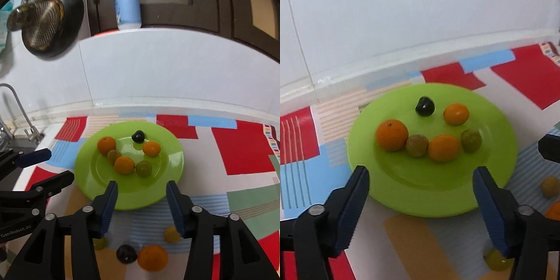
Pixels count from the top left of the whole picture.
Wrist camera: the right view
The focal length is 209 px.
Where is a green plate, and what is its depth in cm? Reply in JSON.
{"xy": [389, 177], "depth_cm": 22.6}
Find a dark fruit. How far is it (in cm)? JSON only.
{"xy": [425, 106], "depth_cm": 29.5}
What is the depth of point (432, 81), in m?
0.369
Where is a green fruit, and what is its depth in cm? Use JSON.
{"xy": [495, 259], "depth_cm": 14.6}
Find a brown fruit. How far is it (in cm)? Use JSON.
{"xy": [417, 145], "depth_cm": 24.2}
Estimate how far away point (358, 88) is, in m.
0.340
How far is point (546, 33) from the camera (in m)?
0.502
